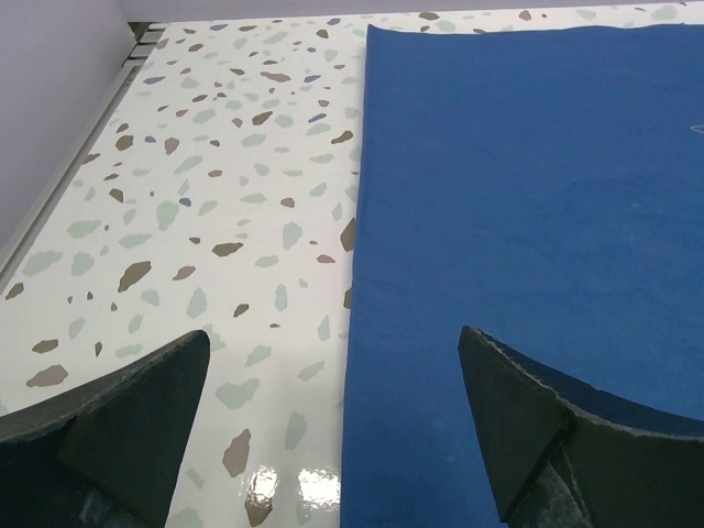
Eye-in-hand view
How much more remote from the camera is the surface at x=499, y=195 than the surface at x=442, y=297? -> Around 4.0 centimetres.
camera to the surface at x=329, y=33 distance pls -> Around 42.1 centimetres.
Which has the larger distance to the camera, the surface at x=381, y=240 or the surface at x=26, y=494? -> The surface at x=381, y=240.
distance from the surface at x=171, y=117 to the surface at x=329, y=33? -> Around 17.8 centimetres.
